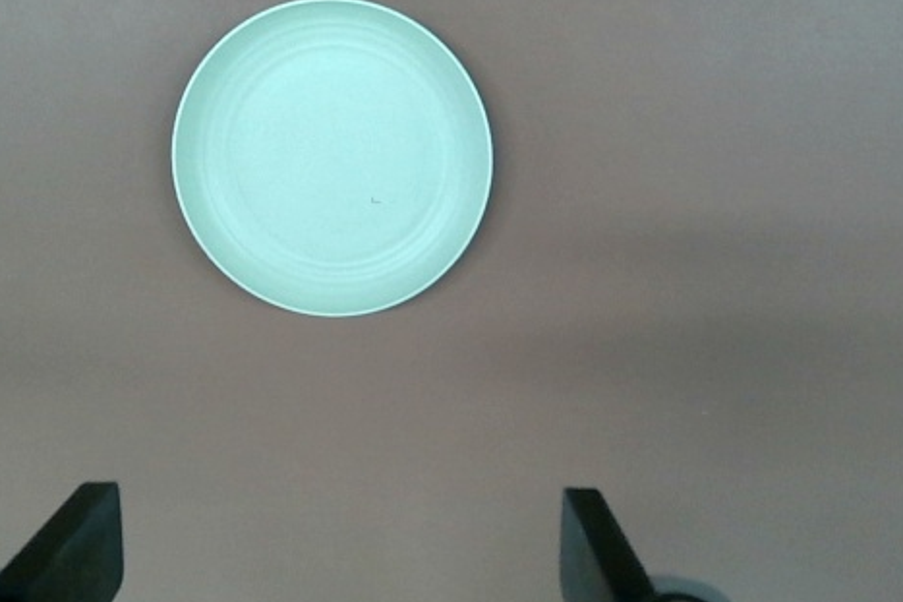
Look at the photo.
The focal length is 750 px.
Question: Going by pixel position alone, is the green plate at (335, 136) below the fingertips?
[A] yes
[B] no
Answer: [B]

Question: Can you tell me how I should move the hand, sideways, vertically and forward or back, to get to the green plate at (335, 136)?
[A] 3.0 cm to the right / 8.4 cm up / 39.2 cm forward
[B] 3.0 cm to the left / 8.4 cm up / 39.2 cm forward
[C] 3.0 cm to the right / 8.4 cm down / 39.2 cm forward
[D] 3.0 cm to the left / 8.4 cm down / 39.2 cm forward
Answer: [B]

